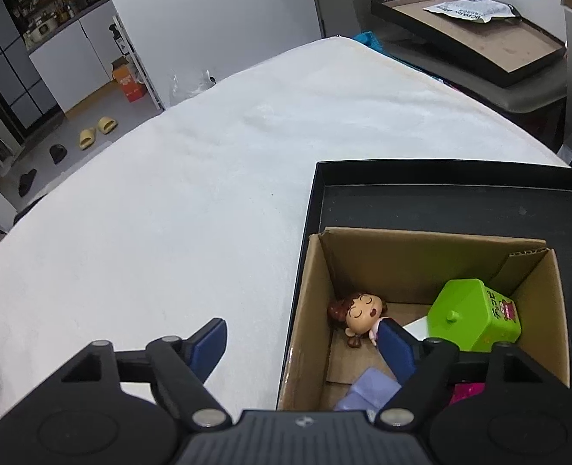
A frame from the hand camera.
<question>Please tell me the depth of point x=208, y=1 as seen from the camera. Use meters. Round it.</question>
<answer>Around 1.07 meters</answer>
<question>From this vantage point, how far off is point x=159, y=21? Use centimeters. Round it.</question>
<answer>Around 104 centimeters</answer>
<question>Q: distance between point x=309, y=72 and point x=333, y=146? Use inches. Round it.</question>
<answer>Around 8 inches</answer>
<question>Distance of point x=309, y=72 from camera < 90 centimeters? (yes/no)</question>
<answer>Yes</answer>
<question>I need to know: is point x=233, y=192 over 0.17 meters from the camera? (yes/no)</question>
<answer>Yes</answer>
